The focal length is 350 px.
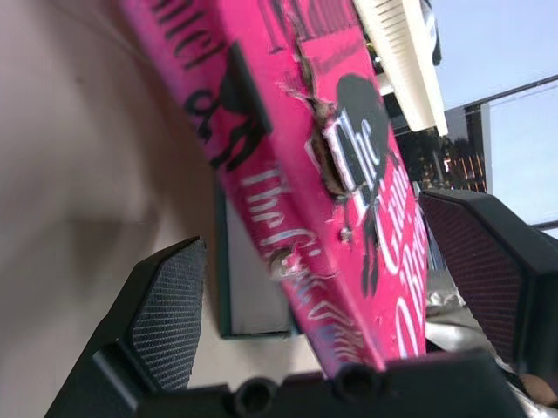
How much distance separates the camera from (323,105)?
10.7 centimetres

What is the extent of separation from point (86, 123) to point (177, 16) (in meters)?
0.040

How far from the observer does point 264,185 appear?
8.7cm

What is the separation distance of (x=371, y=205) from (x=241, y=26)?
0.281 ft

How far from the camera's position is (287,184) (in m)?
0.086

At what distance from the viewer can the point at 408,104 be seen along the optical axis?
382 mm

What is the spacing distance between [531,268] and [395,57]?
30.3 centimetres

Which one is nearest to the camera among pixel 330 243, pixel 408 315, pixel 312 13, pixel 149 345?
pixel 149 345

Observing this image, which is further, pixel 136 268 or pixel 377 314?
pixel 377 314

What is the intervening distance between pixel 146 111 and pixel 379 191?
101mm

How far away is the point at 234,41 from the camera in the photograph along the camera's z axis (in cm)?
7.8

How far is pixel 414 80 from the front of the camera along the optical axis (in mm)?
343

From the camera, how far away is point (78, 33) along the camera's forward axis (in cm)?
9.4

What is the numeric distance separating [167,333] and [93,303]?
0.094 ft

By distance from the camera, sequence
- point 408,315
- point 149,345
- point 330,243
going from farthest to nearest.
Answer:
point 408,315
point 330,243
point 149,345

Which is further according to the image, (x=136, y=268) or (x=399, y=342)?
(x=399, y=342)

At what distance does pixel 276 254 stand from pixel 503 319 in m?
0.054

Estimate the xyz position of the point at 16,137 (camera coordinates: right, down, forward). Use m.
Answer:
(-0.061, -0.017, 0.078)

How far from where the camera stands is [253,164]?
0.086 meters

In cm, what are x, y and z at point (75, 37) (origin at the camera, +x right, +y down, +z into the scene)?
(-5.6, -4.7, 9.3)

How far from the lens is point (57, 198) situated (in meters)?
0.086

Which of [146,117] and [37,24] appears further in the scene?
[146,117]

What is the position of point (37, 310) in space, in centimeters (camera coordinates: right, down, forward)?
(-5.7, 2.4, 7.9)
